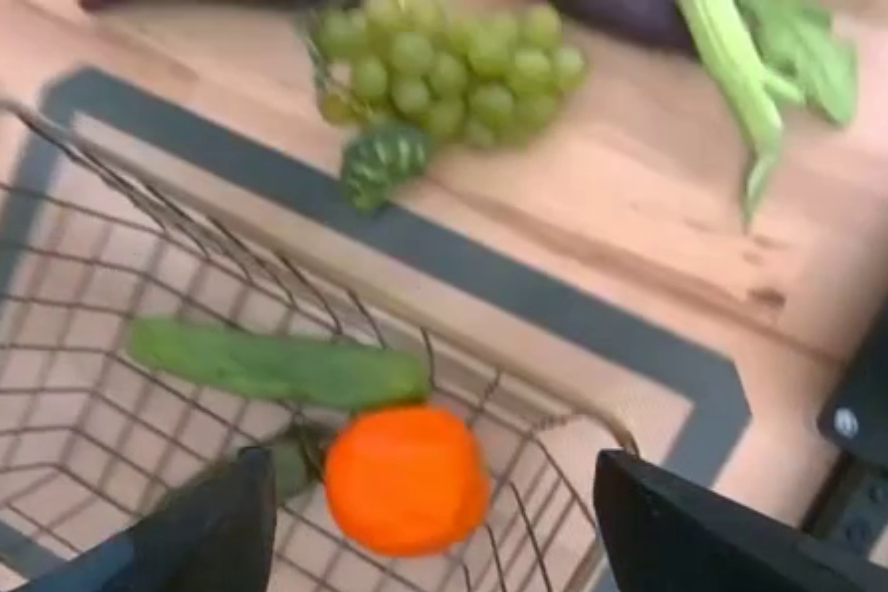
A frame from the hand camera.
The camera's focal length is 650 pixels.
1. Is the width of the orange fruit at (409, 481) larger than 10 cm?
no
2. Imagine someone sliding the orange fruit at (409, 481) over to the basket at (14, 455). Right or left, in the image?
left
